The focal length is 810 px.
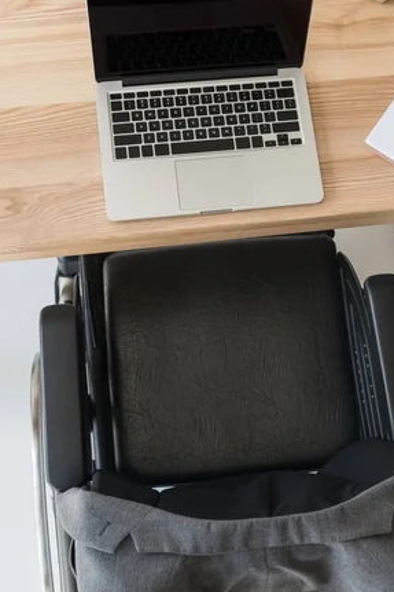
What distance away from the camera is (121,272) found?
1278mm

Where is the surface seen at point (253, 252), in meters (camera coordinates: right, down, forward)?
(0.09, -0.07, 1.31)

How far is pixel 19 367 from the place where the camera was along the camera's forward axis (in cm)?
168

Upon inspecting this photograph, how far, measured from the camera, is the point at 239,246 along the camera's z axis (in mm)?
1311

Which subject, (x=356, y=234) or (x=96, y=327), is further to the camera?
(x=356, y=234)

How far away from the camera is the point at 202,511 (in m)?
0.99

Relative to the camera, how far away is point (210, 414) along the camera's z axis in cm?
126

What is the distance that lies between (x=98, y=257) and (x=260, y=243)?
0.85ft

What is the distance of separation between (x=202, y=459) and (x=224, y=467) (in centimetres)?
4

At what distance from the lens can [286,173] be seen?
42.3 inches

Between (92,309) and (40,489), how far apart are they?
29 centimetres

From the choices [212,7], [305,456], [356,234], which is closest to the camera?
[212,7]

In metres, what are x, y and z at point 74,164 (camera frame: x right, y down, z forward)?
(-0.16, -0.17, 1.07)

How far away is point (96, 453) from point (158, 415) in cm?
11

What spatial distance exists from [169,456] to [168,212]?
40cm

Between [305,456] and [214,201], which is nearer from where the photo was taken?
[214,201]

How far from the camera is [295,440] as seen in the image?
4.15 feet

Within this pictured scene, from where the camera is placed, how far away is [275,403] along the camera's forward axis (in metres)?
1.27

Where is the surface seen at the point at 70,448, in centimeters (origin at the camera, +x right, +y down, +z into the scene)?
(-16, 19, 104)

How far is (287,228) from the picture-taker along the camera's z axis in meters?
1.10

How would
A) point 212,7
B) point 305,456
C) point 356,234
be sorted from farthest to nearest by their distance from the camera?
point 356,234 > point 305,456 > point 212,7

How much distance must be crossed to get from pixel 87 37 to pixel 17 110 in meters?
0.15

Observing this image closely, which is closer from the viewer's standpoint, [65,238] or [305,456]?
[65,238]
